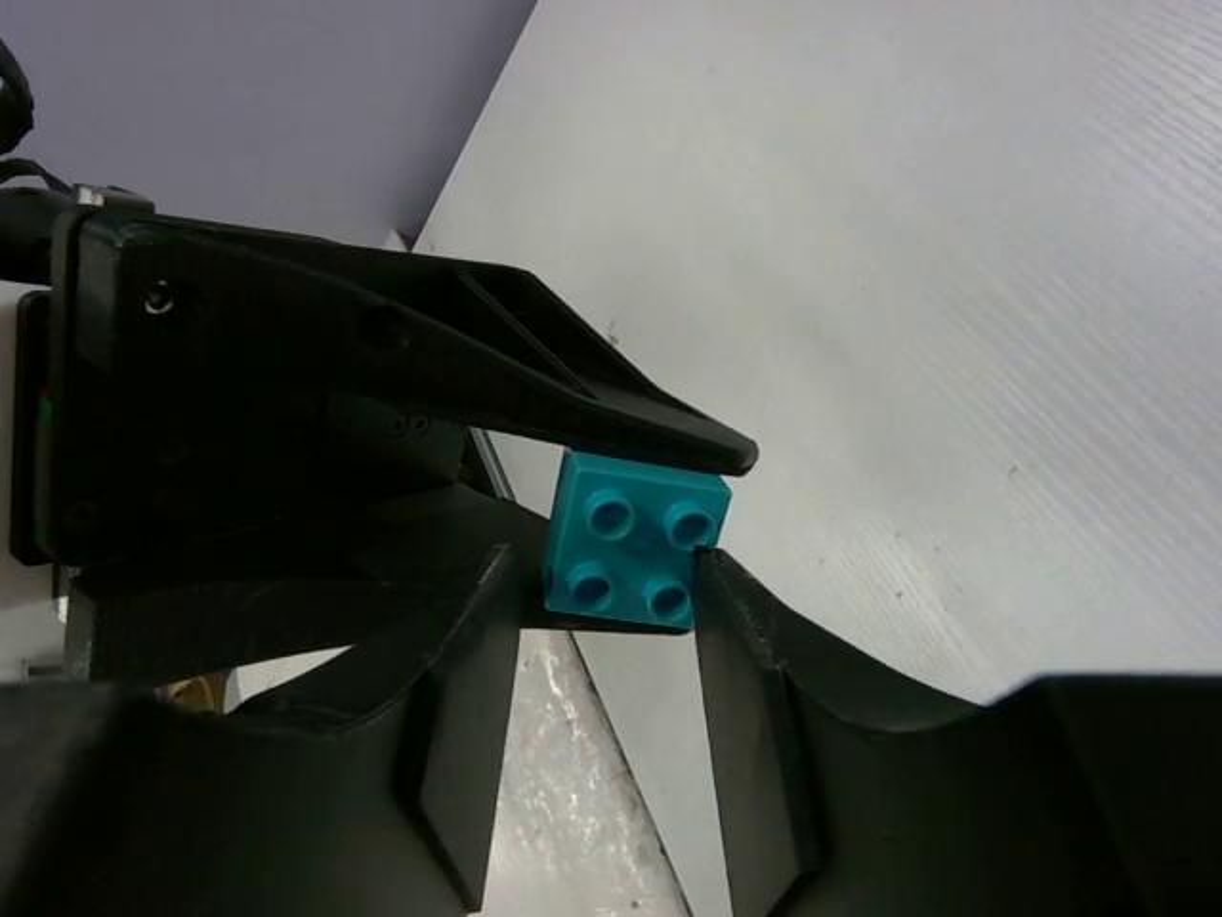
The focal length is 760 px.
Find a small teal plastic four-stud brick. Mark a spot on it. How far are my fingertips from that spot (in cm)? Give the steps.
Where the fingertips would meet: pixel (604, 561), depth ≈ 14.9 cm
Small teal plastic four-stud brick: pixel (634, 543), depth ≈ 14.8 cm
Ahead = object depth − fingertip depth = 14.8 − 14.9 = -0.1 cm
Right of the fingertips ≈ 0.6 cm
Down from the fingertips ≈ -0.4 cm
Straight-line distance = √(ahead² + right² + down²) = √((-0.1)² + 0.6² + (-0.4)²) = 0.7 cm
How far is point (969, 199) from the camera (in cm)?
30.7
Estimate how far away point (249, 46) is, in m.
0.563
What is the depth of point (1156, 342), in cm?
25.3
